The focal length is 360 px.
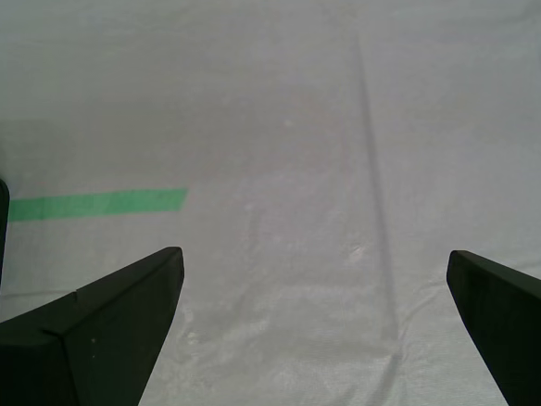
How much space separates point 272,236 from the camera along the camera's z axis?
0.297 metres

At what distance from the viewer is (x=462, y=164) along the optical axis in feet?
1.006

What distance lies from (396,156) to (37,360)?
30.0cm

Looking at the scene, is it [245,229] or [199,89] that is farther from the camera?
[199,89]

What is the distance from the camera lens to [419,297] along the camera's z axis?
28.7cm

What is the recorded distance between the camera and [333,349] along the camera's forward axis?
279 millimetres

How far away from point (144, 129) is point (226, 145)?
7.3 centimetres

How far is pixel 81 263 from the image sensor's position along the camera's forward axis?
294mm

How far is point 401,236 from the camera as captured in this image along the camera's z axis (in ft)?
0.970

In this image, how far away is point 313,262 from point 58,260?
0.206 metres

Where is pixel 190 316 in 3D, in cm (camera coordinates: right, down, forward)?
(-6.3, 8.9, 28.5)

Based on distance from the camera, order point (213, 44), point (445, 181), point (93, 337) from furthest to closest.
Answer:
point (213, 44), point (445, 181), point (93, 337)

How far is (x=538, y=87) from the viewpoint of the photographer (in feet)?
1.051

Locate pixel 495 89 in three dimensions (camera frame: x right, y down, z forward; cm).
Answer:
(20.9, -10.6, 32.0)

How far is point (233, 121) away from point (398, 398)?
0.858 ft

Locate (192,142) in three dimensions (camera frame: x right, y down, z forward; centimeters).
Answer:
(-6.7, -5.2, 31.2)

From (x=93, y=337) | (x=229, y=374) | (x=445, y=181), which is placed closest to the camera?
(x=93, y=337)

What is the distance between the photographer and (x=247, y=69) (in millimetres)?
324

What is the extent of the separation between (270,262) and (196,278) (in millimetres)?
61

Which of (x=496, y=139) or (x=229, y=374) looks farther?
(x=496, y=139)

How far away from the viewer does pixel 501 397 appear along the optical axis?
0.893 ft

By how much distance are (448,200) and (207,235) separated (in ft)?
0.682
